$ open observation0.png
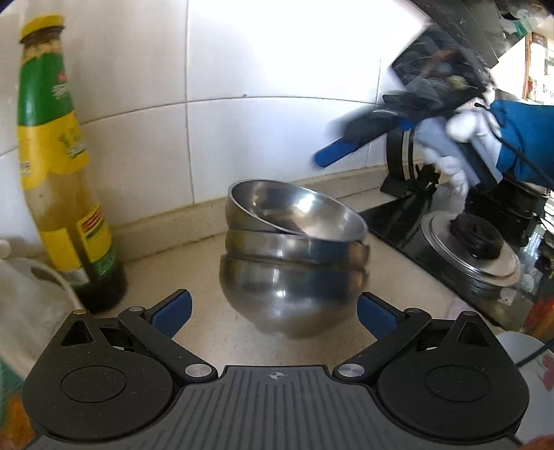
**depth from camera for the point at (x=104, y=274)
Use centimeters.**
20.4 cm

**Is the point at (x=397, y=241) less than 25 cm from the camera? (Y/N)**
N

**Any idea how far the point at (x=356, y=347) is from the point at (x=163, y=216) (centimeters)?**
25.9 cm

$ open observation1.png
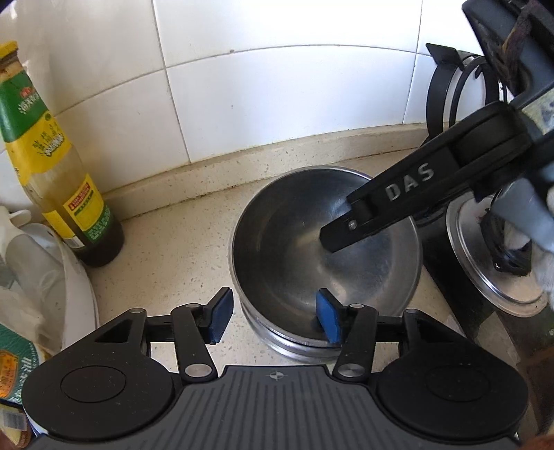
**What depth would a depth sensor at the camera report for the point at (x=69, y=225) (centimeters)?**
19.1 cm

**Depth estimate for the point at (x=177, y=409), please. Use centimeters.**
4.5 cm

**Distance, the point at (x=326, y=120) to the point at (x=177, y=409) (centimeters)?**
32.1 cm

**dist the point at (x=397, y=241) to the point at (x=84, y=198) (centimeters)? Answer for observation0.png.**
35.6 cm

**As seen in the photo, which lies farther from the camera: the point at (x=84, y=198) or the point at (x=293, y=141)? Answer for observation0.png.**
the point at (x=293, y=141)

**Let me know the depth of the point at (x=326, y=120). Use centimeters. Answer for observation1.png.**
29.9 cm

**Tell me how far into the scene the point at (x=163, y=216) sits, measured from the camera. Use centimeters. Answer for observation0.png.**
30.0 cm

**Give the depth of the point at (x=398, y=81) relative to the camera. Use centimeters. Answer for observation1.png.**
27.7 cm

